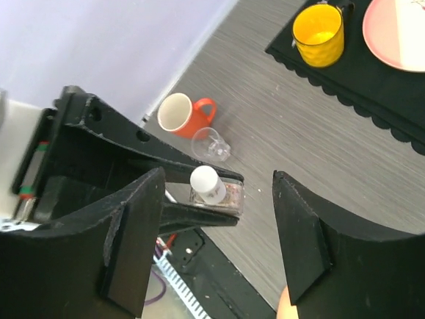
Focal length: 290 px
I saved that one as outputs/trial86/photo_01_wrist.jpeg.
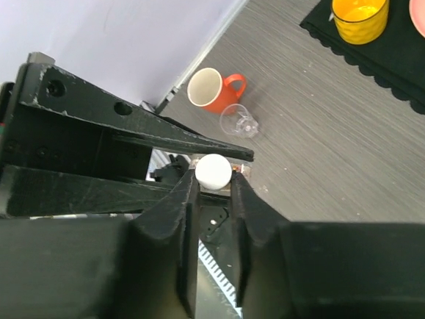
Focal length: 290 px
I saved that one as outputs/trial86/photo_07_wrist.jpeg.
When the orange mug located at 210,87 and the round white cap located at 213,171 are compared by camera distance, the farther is the orange mug.
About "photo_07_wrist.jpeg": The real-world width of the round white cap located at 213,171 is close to 0.6 inches.
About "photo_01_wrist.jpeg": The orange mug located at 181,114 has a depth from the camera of 24.2 inches.
